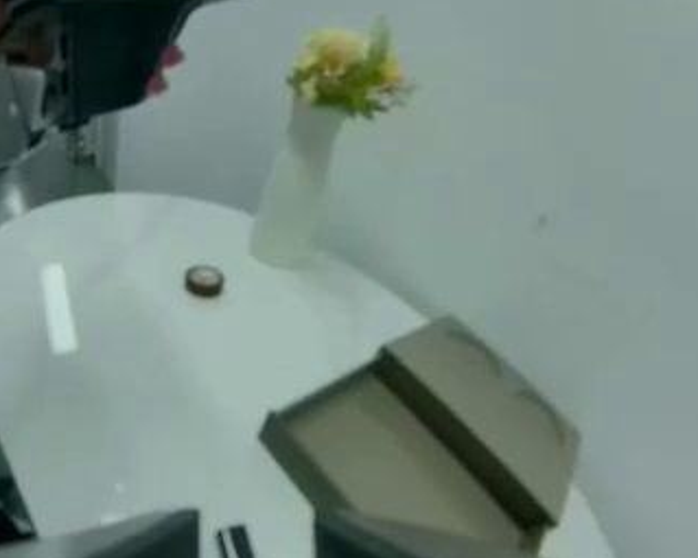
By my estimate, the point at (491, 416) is 318 millimeters from the camera.
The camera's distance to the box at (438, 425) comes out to 321 millimeters.
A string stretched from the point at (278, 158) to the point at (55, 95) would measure 337 millimeters.
